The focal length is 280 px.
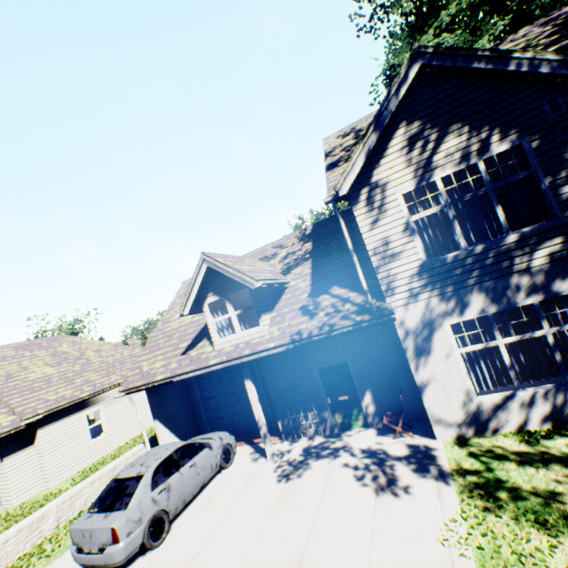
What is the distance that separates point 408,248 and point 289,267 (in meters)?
5.20

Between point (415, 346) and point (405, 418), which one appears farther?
point (405, 418)

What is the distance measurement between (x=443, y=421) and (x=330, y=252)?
639 cm

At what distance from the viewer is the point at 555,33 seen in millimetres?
8523

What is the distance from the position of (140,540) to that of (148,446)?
472 cm

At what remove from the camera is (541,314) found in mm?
6379

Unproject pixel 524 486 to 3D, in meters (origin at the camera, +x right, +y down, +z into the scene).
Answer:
(4.33, 3.65, 5.11)

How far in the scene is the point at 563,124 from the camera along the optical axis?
6148mm

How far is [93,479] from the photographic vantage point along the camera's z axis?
411 inches

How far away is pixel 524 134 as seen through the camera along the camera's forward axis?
253 inches

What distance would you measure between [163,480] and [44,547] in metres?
4.78

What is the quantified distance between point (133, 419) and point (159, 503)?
501 inches

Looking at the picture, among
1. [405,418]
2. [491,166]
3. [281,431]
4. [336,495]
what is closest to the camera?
[336,495]

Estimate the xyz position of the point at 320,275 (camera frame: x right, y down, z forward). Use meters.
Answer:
(1.31, -0.30, 10.09)

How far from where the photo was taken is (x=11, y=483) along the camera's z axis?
12516 millimetres

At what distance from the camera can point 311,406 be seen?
976 cm

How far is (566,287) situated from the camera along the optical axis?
20.4 ft

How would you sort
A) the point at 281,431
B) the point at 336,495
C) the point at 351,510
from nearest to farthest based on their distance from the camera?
the point at 351,510
the point at 336,495
the point at 281,431

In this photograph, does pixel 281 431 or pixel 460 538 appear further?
pixel 281 431

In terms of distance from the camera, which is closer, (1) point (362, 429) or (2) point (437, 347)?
(2) point (437, 347)

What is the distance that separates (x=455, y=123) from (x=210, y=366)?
31.9ft

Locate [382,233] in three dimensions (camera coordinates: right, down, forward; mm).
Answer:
(2642, -1339, 7582)

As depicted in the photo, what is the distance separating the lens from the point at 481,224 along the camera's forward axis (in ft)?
23.1
